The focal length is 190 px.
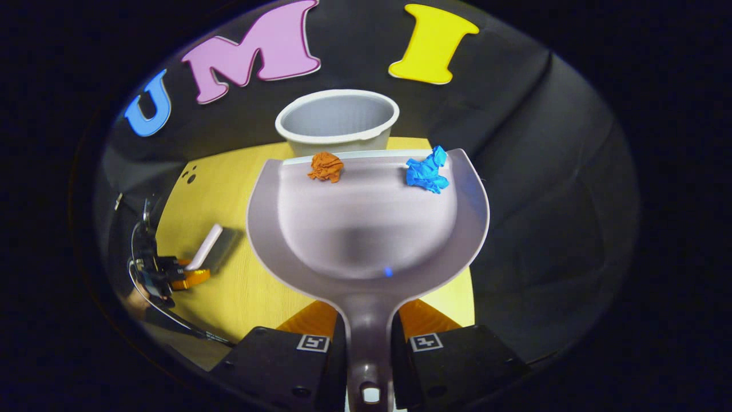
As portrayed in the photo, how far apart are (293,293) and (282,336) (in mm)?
175

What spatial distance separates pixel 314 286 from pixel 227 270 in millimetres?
223

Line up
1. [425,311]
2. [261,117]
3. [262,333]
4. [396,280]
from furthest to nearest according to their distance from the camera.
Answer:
1. [261,117]
2. [396,280]
3. [425,311]
4. [262,333]

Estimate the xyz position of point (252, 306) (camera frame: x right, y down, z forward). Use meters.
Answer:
(-0.173, 0.164, 0.199)

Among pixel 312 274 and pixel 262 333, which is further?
pixel 312 274

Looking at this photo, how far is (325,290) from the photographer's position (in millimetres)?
124

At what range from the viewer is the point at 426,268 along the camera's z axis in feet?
0.472

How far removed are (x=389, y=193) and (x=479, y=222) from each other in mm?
92

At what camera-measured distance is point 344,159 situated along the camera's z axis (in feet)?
0.605

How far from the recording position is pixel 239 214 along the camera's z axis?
0.276 meters

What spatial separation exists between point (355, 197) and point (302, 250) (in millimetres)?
79

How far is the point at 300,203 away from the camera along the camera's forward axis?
18.2 centimetres

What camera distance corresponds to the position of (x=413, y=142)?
1.190ft

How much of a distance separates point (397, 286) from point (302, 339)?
8.7cm

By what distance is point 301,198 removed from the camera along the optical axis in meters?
0.184

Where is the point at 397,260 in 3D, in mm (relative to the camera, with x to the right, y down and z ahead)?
(28, 52, 159)

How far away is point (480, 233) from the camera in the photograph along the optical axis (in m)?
0.124

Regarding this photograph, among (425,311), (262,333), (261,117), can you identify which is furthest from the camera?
(261,117)

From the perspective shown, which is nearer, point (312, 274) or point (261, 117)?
point (312, 274)

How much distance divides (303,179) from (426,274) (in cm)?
16.1

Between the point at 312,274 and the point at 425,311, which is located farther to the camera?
the point at 312,274

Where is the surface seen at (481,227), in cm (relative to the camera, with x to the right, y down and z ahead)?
(9.3, 1.6, 12.7)

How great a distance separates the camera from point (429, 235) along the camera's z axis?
0.164 meters
